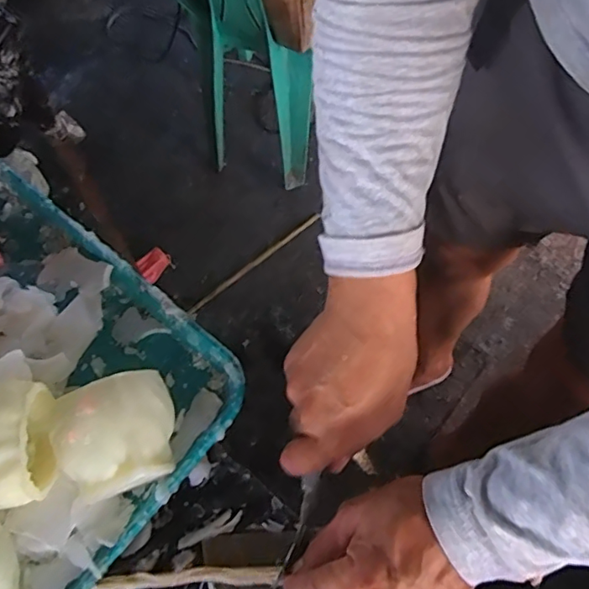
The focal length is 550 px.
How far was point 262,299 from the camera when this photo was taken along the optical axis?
123.6cm

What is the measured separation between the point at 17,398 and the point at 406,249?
27.4 centimetres

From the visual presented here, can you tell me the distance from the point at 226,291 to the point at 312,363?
863mm

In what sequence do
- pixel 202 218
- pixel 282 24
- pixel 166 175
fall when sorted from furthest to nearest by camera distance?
pixel 166 175 → pixel 202 218 → pixel 282 24

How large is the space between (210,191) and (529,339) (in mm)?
791

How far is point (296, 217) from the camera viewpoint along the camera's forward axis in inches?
51.55

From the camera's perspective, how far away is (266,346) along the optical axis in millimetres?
1203

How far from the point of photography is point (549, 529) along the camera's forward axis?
0.974 feet

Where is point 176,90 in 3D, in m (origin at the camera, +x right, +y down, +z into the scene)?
(-0.316, -0.543, 1.436)

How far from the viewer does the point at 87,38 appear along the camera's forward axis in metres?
1.53

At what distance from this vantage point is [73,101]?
1468 mm

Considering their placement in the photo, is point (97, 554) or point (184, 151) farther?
point (184, 151)

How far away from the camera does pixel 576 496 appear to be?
0.29 metres

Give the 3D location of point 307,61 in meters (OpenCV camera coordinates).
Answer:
(0.025, -0.475, 1.115)

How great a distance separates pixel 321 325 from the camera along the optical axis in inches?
15.39

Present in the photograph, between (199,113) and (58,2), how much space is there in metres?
0.60

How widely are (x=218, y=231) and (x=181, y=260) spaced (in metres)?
0.12

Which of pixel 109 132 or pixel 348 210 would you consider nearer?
pixel 348 210

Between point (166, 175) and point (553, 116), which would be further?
point (166, 175)

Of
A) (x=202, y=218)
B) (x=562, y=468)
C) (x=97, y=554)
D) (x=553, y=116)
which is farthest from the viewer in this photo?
(x=202, y=218)

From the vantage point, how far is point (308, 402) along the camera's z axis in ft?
1.23

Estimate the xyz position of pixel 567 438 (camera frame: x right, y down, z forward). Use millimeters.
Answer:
(151, 80, 313)

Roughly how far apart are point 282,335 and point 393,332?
0.86m
